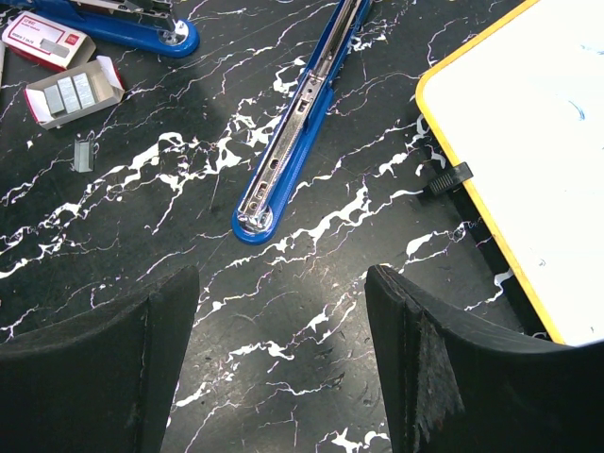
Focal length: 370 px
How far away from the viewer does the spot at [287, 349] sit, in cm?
Approximately 28.2 cm.

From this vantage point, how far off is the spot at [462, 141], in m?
Approximately 0.282 m.

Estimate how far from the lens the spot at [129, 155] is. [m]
Approximately 0.318 m.

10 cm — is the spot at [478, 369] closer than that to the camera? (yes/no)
Yes.

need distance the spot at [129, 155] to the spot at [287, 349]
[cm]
Approximately 21.1 cm.

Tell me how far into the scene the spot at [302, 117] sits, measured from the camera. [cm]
Approximately 29.6 cm.

